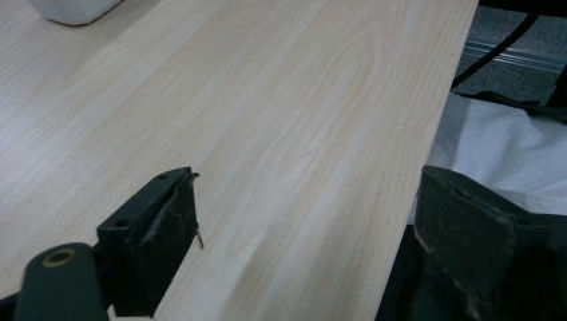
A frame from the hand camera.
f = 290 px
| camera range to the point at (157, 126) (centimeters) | 18.1 |
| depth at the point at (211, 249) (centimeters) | 13.8 |
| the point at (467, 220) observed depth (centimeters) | 7.4 |
